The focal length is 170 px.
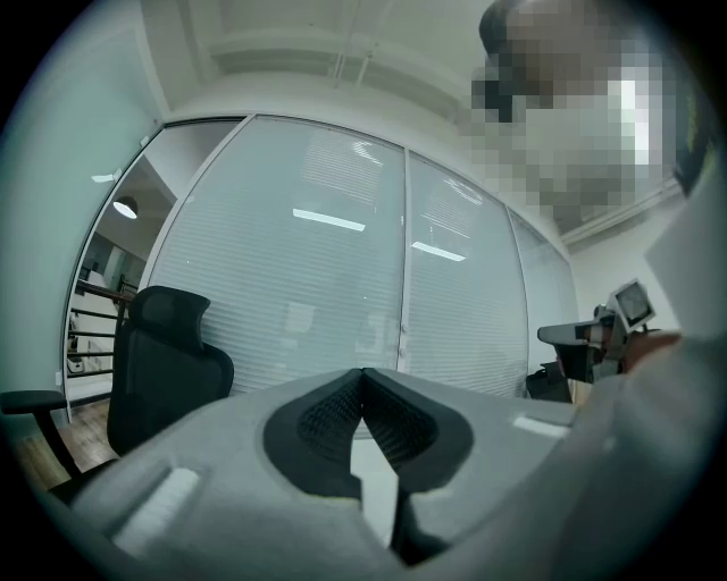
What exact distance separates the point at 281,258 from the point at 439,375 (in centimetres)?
83.0

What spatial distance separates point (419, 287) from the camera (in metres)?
0.754

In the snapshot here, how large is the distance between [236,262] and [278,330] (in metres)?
0.310

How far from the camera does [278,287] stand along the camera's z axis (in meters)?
0.593

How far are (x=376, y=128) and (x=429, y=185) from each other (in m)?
0.616

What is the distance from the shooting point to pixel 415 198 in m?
0.893

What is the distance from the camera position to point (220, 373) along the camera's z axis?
369 mm

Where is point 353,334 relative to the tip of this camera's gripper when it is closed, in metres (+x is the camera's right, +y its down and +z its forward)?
(-0.049, 0.121, 0.522)

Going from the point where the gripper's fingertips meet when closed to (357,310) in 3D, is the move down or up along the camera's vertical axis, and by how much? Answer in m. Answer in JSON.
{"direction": "down", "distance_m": 0.033}

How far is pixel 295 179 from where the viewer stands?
710mm

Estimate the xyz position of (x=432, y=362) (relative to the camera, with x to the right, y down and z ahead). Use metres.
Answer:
(0.295, 0.327, 0.689)

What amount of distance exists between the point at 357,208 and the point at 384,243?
0.215m

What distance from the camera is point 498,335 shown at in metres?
0.853

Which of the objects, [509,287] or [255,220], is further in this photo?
[509,287]

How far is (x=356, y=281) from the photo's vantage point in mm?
681

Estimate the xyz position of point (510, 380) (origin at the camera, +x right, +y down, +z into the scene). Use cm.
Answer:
(93.3, 59.5, 82.1)

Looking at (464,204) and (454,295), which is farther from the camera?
(464,204)

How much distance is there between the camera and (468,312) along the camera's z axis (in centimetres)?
81.2

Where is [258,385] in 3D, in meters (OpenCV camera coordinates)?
(-0.371, 0.340, 0.496)

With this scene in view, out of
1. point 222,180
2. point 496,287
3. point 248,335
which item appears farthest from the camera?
point 496,287

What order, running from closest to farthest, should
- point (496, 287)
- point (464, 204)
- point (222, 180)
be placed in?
point (222, 180), point (496, 287), point (464, 204)

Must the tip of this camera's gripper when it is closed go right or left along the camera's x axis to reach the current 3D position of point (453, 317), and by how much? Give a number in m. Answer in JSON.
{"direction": "right", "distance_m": 0.427}

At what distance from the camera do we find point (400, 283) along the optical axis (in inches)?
28.87

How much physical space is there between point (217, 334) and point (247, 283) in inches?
8.53

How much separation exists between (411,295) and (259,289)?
61.2cm

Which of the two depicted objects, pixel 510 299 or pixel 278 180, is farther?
pixel 510 299

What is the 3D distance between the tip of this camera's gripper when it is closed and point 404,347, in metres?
0.601
